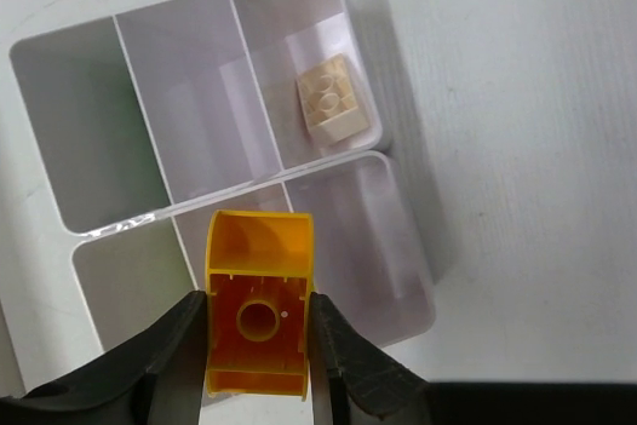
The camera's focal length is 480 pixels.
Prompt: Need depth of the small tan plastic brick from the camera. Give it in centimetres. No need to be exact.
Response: 28

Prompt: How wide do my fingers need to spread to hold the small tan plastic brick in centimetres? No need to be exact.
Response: 3

